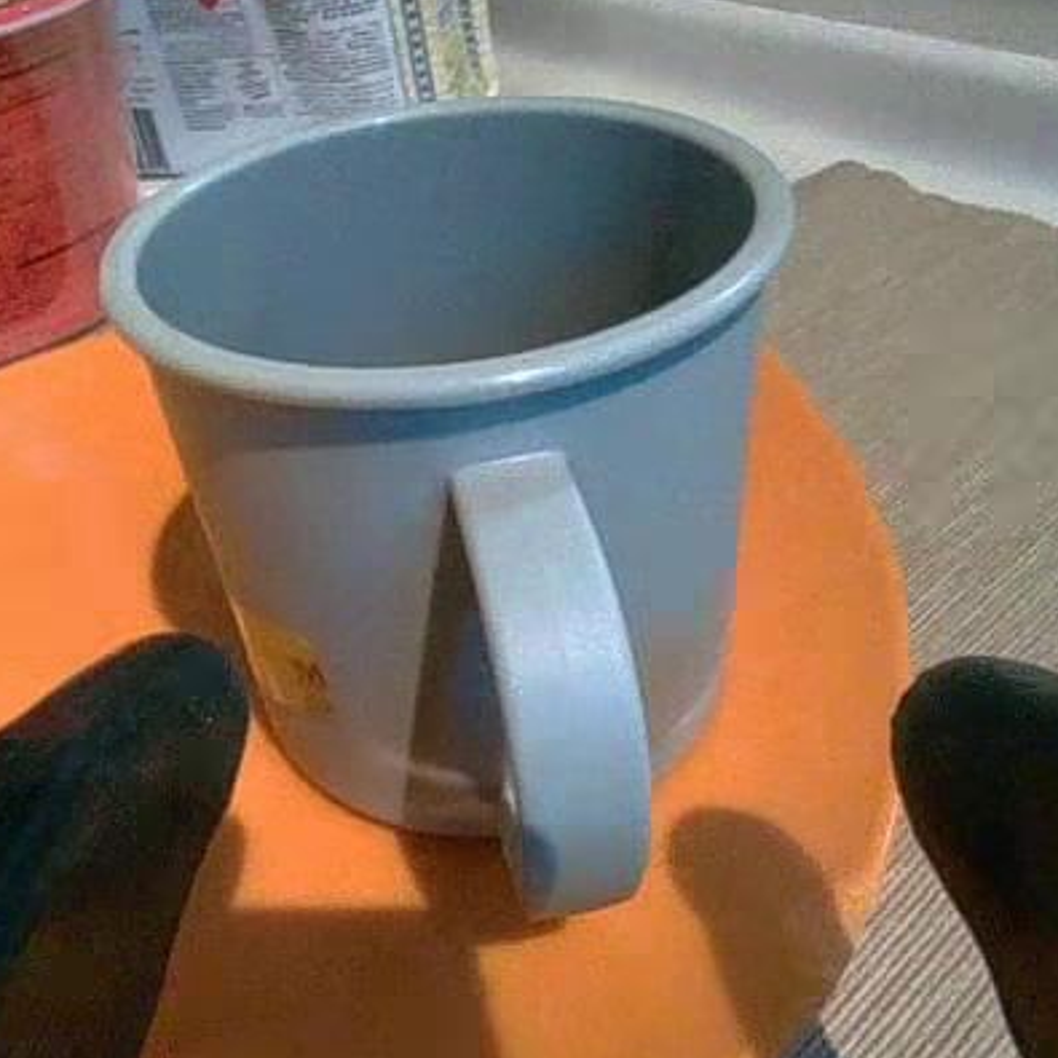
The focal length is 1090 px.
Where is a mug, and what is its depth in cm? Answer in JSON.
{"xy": [456, 451], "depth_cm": 10.7}
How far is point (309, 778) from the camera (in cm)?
16.5
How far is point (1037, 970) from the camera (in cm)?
7.9
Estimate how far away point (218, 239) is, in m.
0.148
